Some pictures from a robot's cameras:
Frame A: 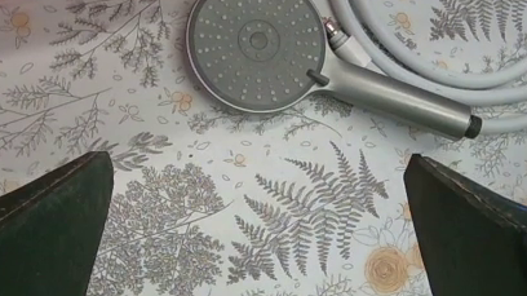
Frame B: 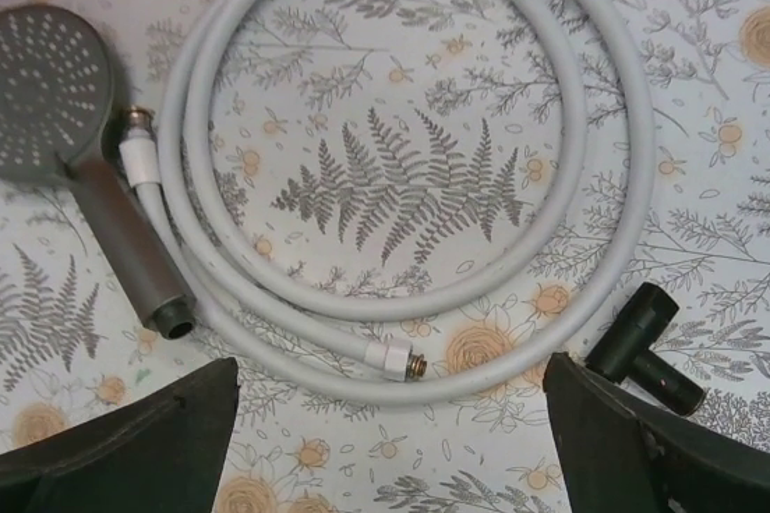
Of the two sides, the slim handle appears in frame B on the left.
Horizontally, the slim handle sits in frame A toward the right.
